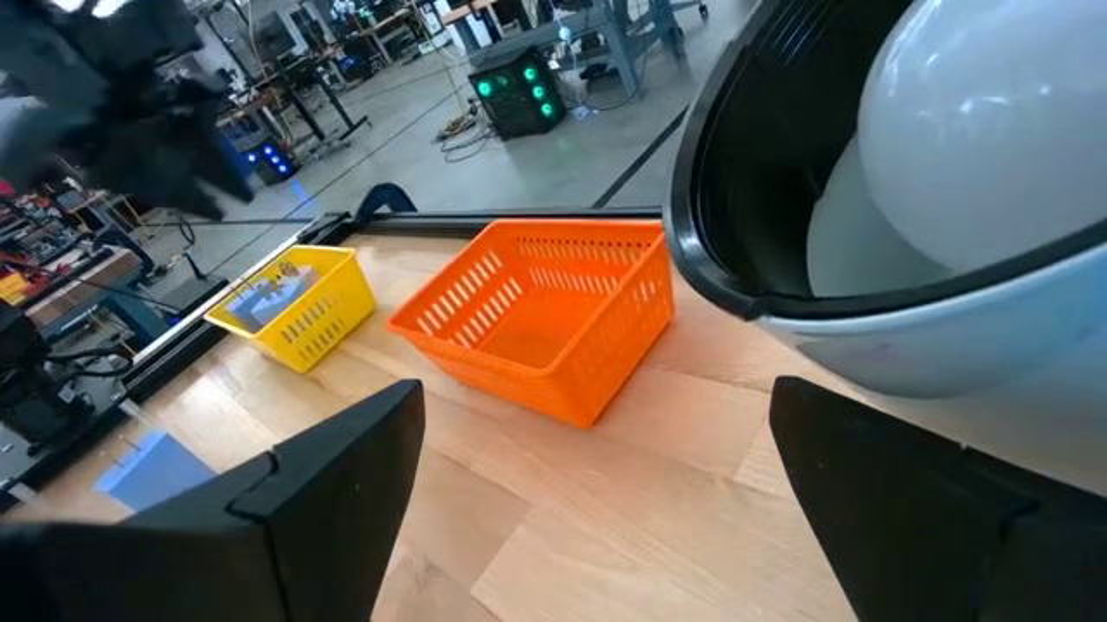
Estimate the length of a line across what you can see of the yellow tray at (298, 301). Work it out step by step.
True span ≈ 10.6 cm
Opposite edges: (253, 344), (357, 256)
Span in pixels = sqrt((357 - 253)^2 + (344 - 256)^2) = 136 px
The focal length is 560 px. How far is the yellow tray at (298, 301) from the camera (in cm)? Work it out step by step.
Depth = focal length * true span / span in pixels = 560 * 10.6 / 136 = 43.6 cm
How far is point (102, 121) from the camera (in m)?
0.341
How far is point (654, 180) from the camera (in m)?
2.397
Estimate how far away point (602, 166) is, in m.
2.745
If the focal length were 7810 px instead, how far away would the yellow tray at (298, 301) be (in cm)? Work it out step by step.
Depth = focal length * true span / span in pixels = 7810 * 10.6 / 136 = 608.7 cm
